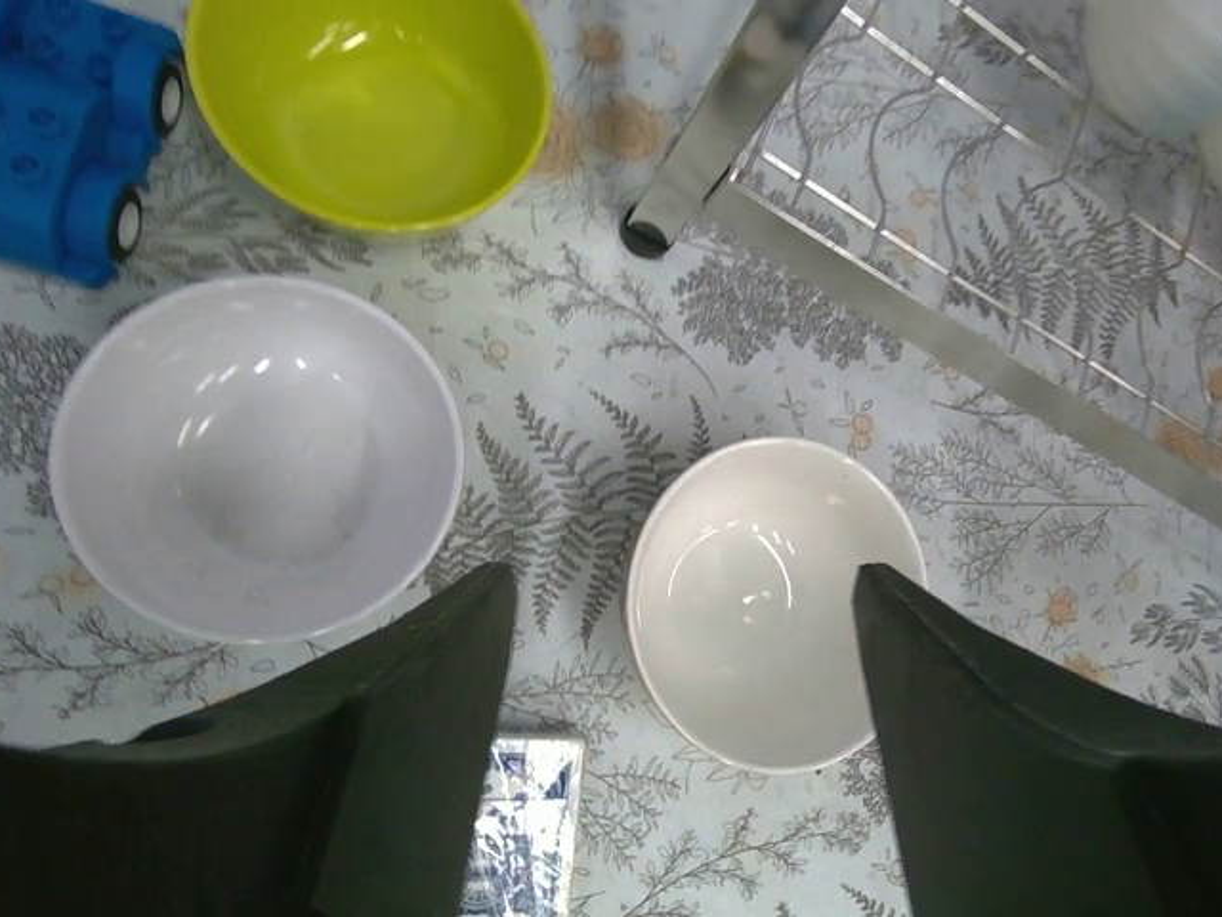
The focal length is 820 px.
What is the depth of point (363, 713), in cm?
8.1
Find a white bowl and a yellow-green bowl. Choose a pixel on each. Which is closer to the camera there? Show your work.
White bowl: pixel (776, 597), depth: about 34.4 cm
Yellow-green bowl: pixel (365, 96), depth: about 30.7 cm
Depths: 30.7 < 34.4
Answer: yellow-green bowl
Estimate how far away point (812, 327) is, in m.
0.37
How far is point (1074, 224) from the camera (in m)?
0.43
